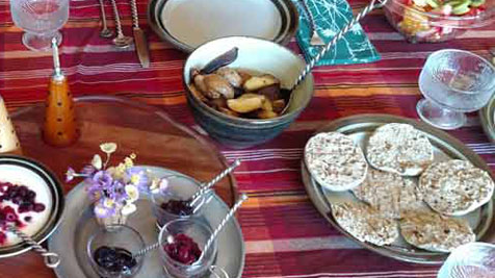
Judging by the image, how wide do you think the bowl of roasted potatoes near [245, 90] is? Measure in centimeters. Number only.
22
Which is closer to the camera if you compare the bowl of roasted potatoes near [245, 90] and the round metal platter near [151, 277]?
round metal platter
